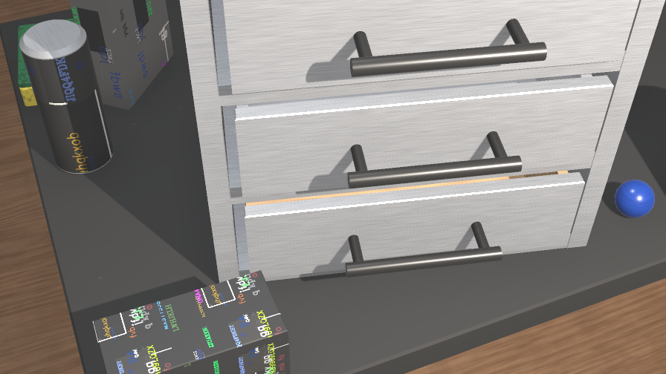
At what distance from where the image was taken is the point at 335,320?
65.4 cm

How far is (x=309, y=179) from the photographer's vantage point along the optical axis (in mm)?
592

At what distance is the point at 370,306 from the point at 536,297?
131 millimetres

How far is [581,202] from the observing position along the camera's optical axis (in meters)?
0.67

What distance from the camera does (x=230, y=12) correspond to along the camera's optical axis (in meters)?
0.49

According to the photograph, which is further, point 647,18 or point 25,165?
point 25,165

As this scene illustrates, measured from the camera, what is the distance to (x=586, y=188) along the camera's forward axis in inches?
25.92

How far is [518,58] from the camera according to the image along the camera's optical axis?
1.636ft

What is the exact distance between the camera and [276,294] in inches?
26.42

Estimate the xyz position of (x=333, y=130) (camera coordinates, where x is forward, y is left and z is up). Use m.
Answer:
(0.563, 0.000, 0.038)

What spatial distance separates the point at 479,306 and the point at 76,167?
14.60 inches

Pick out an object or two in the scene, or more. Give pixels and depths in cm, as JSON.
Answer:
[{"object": "can", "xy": [68, 95], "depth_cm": 70.2}, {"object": "ball", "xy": [634, 198], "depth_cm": 71.1}]

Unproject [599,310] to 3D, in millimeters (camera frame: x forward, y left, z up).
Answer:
(1447, -452, -210)

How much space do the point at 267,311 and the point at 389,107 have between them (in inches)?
6.15

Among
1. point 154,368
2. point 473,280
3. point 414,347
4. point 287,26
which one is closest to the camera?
point 287,26

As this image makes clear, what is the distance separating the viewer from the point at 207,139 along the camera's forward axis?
0.57 m

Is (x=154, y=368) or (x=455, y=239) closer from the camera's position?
(x=154, y=368)

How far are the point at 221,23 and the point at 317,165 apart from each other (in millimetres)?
119
